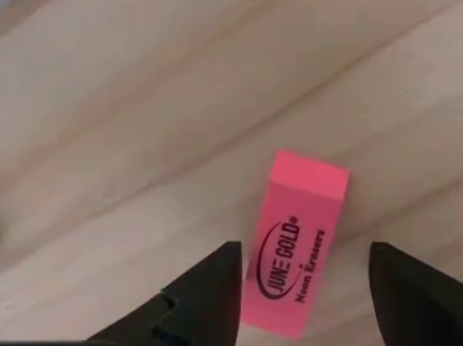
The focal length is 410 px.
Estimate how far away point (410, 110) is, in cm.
9.7
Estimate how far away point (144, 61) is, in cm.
10.5
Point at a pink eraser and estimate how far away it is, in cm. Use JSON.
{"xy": [304, 194], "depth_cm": 10.4}
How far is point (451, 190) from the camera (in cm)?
10.0
